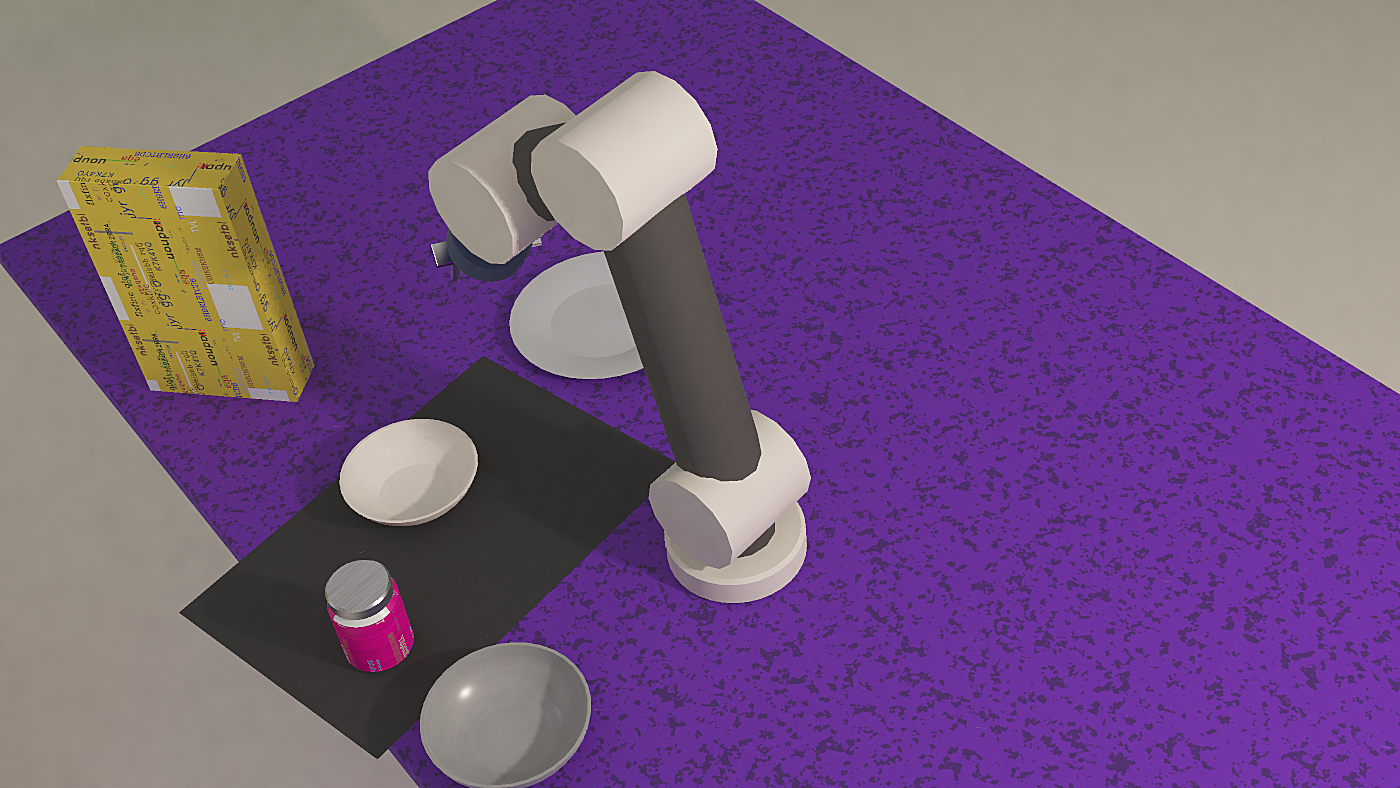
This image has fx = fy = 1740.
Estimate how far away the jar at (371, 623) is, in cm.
163.0
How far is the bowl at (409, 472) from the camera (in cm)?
174.0
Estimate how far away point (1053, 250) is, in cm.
193.2
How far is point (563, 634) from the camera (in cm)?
162.2
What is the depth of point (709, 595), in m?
1.625
